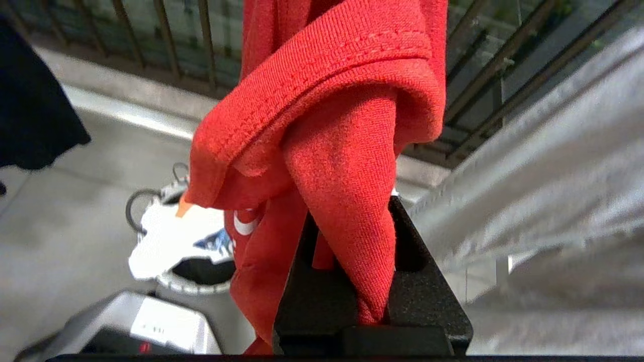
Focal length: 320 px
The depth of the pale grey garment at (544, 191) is 46.6 cm.
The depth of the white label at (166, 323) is 85.7 cm.
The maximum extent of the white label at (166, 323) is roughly 16.5 cm.
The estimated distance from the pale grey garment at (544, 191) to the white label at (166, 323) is 91.4 cm.
